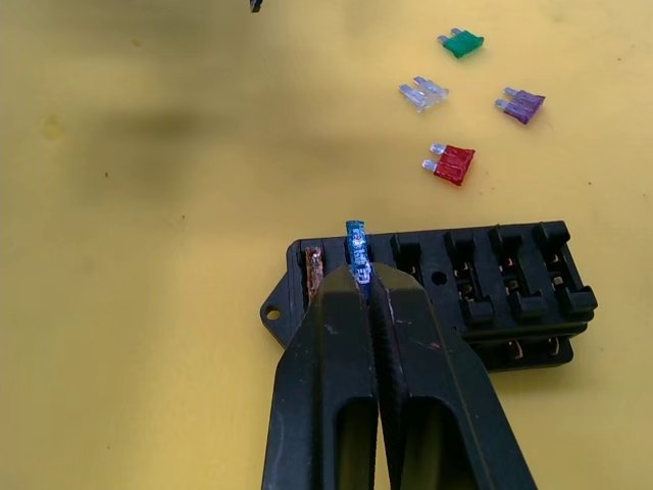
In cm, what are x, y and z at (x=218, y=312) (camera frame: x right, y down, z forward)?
(-3.9, 2.5, 14.4)

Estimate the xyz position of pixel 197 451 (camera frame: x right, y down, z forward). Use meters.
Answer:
(-0.041, 0.065, 0.123)

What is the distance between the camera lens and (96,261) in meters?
0.150

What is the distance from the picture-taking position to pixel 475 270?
5.03 inches

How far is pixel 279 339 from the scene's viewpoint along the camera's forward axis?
124 mm

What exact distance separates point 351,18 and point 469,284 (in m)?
0.172

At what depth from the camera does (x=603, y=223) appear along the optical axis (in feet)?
0.552

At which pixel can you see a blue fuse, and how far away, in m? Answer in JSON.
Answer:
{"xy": [355, 245], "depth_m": 0.112}

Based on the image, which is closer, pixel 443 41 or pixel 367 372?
pixel 367 372

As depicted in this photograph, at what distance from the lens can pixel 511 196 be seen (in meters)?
0.172

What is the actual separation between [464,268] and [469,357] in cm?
6.8

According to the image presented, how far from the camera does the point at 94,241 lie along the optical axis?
6.07 inches

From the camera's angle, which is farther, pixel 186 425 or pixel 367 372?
pixel 186 425

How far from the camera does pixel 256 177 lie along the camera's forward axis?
17.1cm

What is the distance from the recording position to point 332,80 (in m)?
0.200

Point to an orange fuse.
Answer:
[313,274]

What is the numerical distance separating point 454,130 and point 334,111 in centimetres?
5.8

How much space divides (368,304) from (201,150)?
0.406 ft
